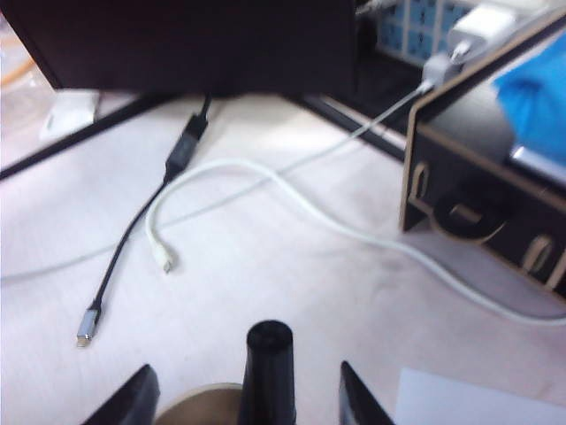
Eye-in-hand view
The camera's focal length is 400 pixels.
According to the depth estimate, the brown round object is 17.8 centimetres from the camera.
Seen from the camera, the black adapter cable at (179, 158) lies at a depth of 41.3 centimetres.
